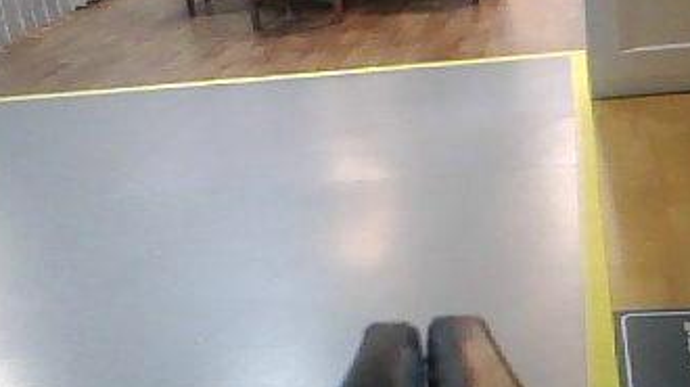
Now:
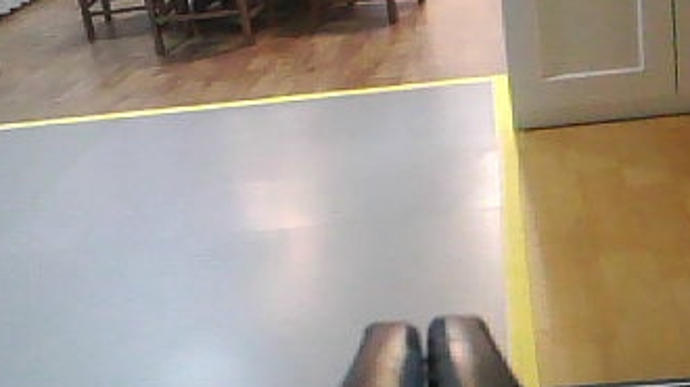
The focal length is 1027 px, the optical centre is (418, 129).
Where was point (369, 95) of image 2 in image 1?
[453, 66]
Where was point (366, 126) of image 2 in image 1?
[452, 94]
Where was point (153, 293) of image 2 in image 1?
[264, 229]
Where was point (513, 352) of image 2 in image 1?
[587, 282]
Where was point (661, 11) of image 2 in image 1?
out of view
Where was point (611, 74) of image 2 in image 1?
[684, 48]
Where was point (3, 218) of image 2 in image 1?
[125, 166]
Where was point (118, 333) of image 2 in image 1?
[235, 260]
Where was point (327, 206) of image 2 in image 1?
[417, 160]
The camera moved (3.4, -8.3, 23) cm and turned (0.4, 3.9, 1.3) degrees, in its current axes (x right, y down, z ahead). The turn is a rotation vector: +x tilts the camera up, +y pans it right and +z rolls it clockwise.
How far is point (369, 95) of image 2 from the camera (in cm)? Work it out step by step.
In image 1: (453, 66)
Lens distortion: small
Without the rotation = (453, 66) rotated by (-0.4, -3.9, -1.3) degrees = (382, 73)
Disparity in y = 73 - 95 = -22 px
Pixels from centre = 73 - 129 = -56 px
Depth = (focal length · move down - pixels from centre · move ahead) / disparity = (1027 · (-8.3) - (-56) · 23) / (-22) = (-8524.1 - (-1288)) / (-22) = -7236.1 / (-22) = 328.9 cm
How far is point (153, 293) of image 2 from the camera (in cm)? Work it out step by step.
In image 1: (264, 229)
Lens distortion: small
Without the rotation = (264, 229) rotated by (-0.4, -3.9, -1.3) degrees = (194, 242)
Disparity in y = 242 - 293 = -51 px
Pixels from centre = 242 - 129 = 113 px
Depth = (focal length · move down - pixels from centre · move ahead) / disparity = (1027 · (-8.3) - 113 · 23) / (-51) = (-8524.1 - 2599) / (-51) = -11123.1 / (-51) = 218.1 cm
